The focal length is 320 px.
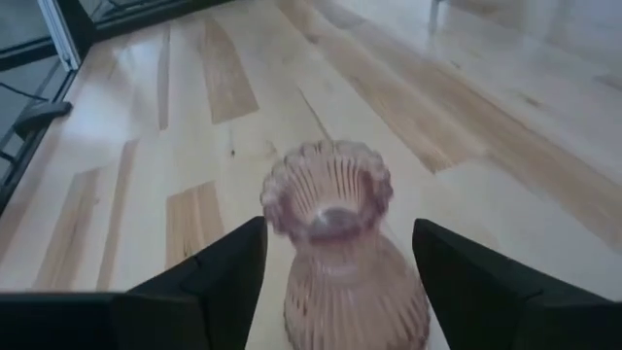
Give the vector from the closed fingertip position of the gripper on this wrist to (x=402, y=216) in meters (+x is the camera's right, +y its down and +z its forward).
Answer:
(0.042, 0.004, 0.075)

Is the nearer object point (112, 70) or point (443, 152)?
point (443, 152)

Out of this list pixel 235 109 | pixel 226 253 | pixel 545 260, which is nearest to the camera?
pixel 226 253

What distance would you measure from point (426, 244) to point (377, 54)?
269 millimetres

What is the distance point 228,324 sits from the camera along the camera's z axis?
2.81 inches

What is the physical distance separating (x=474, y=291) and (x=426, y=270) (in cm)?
2.3

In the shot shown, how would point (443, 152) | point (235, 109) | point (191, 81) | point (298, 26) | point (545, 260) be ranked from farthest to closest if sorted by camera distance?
point (298, 26), point (191, 81), point (235, 109), point (443, 152), point (545, 260)

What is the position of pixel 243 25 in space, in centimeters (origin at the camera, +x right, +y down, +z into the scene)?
(-9.9, -22.0, 45.9)

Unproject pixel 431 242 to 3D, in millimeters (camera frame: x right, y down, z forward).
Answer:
(34, 18, 90)

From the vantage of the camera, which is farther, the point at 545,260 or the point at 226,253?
the point at 545,260

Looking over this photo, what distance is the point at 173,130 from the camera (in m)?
0.296

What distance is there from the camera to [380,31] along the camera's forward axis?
35.4cm

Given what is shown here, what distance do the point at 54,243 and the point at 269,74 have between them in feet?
0.779

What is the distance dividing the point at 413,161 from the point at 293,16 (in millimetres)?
332

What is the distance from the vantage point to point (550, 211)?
0.553 ft

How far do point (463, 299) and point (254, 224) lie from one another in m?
0.061

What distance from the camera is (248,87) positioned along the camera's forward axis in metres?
0.327

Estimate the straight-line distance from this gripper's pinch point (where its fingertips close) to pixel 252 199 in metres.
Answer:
0.119

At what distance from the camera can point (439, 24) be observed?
0.338 meters

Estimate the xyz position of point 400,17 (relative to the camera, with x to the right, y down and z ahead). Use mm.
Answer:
(104, -187, 370)

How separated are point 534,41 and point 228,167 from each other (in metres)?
0.286

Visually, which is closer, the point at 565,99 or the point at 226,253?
the point at 226,253

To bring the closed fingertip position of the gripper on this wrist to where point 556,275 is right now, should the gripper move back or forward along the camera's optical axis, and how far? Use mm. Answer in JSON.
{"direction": "forward", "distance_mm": 37}

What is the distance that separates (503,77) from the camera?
254mm

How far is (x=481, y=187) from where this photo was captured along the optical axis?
187 mm

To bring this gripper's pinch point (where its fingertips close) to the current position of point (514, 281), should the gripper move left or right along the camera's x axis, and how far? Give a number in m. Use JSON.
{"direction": "right", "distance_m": 0.030}

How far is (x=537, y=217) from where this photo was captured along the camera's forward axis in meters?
0.168
